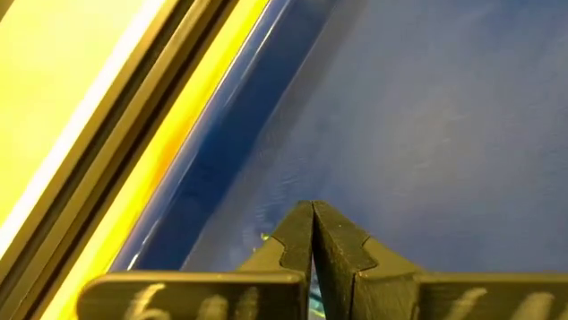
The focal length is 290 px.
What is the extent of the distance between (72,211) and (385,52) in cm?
16.3

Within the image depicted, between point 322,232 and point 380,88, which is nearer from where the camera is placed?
point 322,232

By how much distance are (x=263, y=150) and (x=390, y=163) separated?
58 mm

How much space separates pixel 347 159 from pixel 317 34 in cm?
6.1

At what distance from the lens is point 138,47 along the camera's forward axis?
0.432 feet

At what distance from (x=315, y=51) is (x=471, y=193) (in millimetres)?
95

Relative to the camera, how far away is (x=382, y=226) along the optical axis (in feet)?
0.422

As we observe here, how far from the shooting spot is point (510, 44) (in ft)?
0.423

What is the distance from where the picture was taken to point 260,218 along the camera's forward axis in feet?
0.440

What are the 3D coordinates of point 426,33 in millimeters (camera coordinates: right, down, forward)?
(66, -58, 133)

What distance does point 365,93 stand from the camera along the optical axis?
13.4 centimetres

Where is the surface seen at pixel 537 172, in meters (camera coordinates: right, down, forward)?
(0.110, 0.005, 0.124)

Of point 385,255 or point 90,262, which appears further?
point 90,262

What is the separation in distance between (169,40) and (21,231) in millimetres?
113

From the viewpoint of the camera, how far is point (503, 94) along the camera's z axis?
0.128 m

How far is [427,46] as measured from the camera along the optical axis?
0.132 meters

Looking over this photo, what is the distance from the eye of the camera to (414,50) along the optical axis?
0.436 feet

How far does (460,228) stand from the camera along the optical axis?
0.411 ft

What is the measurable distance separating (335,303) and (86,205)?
123 millimetres

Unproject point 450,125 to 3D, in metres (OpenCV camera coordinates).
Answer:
(0.075, -0.015, 0.129)

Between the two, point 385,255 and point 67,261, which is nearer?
point 385,255
